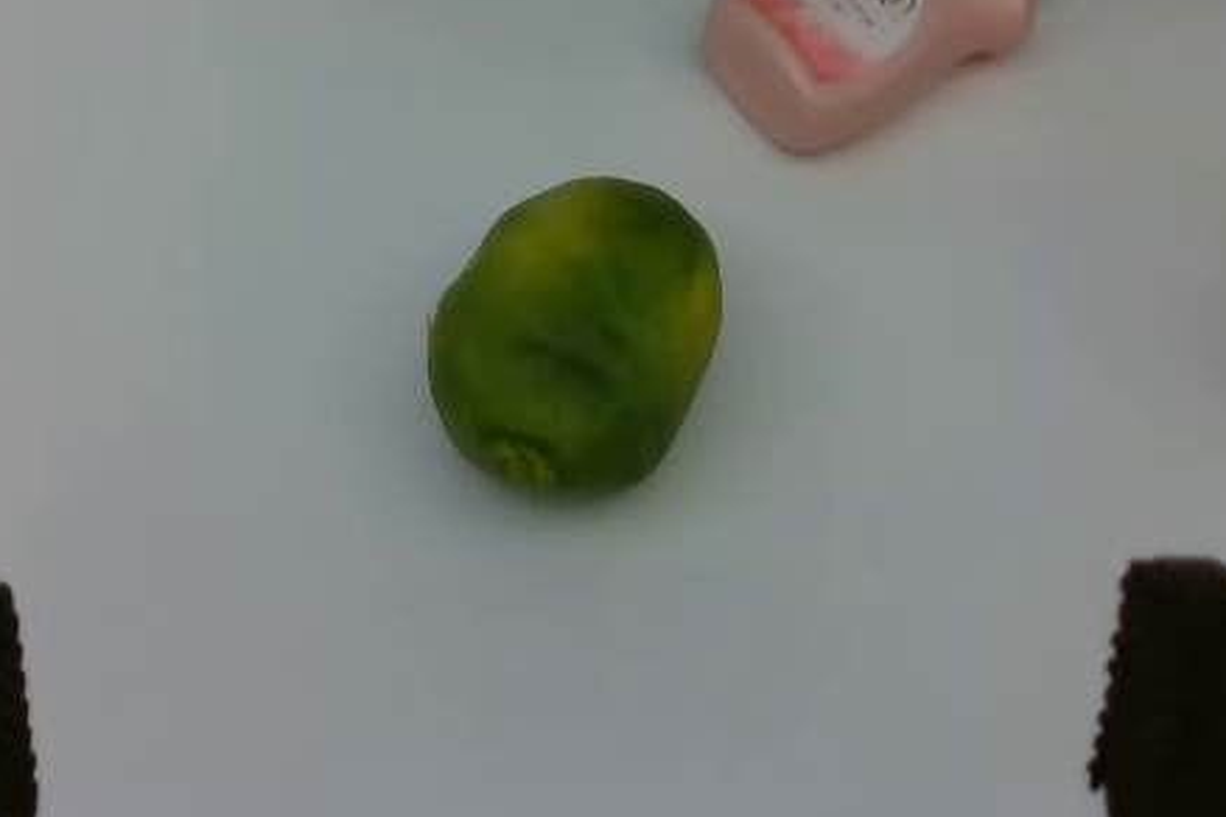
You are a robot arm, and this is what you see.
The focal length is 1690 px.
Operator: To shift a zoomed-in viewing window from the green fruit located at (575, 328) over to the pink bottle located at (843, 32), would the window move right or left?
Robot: Right
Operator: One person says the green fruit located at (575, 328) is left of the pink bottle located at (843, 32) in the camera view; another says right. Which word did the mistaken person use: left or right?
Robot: Right
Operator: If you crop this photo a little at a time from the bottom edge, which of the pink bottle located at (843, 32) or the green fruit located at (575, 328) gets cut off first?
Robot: The green fruit
